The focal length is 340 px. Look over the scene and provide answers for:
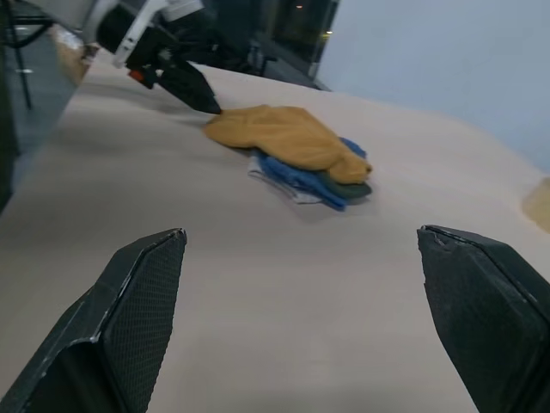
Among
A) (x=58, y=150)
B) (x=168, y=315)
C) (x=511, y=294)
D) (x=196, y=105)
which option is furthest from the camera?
(x=196, y=105)

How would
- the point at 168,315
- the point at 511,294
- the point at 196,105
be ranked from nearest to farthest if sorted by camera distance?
1. the point at 511,294
2. the point at 168,315
3. the point at 196,105

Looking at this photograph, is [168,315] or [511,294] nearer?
[511,294]

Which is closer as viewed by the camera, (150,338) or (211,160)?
(150,338)

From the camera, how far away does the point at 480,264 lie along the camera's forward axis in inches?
2.78

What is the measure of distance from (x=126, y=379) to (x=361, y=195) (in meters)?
0.313

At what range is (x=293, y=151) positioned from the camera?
0.340 m

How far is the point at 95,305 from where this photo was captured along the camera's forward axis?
61 mm

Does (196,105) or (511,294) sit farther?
(196,105)

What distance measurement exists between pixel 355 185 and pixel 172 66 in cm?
24.1

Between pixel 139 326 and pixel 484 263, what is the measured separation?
0.239 ft

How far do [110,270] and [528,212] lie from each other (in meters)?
0.530

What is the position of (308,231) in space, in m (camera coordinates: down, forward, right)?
(0.021, 0.296, 0.034)

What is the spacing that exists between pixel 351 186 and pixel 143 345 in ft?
0.993

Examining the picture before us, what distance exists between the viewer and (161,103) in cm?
42.1

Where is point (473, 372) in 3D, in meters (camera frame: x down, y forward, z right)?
(0.036, 0.072, 0.044)

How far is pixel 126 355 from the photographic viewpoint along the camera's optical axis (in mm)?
62

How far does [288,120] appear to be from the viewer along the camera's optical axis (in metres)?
0.417

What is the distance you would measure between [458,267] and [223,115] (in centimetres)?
36.8

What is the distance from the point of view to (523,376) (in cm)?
5.8

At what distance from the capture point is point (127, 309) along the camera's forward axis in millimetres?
63

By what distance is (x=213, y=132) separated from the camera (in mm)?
386

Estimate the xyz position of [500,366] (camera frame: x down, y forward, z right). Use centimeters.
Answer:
(3.1, 6.4, 4.4)
